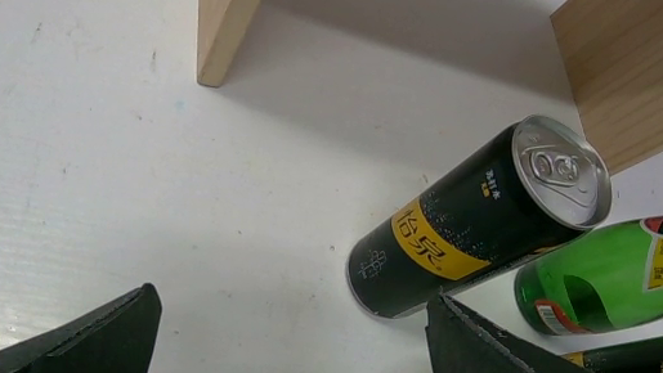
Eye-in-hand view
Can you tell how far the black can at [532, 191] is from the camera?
~19.6 cm.
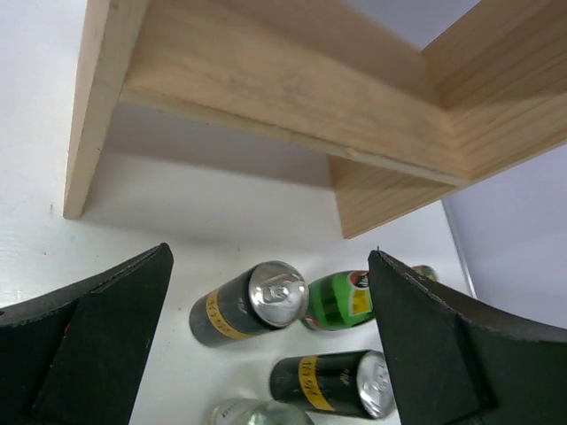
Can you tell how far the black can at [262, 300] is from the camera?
~27.0 cm.
